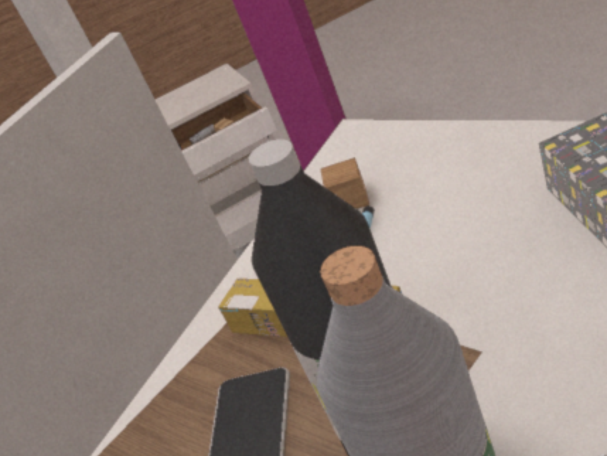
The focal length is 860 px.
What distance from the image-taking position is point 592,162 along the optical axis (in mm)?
859

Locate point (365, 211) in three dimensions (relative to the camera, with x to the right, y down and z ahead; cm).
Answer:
(7.3, -1.9, 101.4)

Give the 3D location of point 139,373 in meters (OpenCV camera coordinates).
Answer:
(-0.257, 0.230, 1.407)

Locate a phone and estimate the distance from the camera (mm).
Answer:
(248, 441), 804 mm

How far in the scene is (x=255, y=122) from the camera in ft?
6.973

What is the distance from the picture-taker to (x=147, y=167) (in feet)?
4.596

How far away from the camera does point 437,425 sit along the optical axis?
48.2 cm

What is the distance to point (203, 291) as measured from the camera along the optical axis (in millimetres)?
1523

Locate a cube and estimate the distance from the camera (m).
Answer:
(345, 181), 1.022 m

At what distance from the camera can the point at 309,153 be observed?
85.60 inches

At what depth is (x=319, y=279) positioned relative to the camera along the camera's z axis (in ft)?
1.930

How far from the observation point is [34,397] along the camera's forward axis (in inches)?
48.97

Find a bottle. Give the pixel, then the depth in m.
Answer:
(419, 441), 0.483 m
